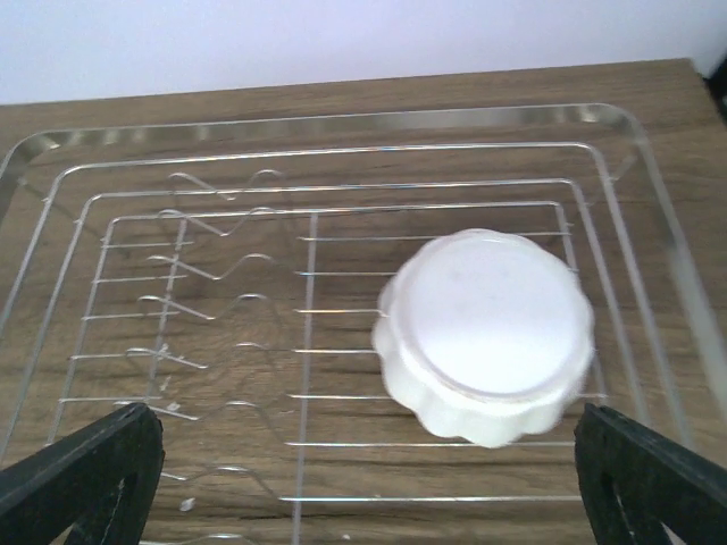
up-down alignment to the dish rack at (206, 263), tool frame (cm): 8.0 down
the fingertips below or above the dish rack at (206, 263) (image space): below
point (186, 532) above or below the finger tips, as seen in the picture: below
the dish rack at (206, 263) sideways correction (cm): 13.6 left
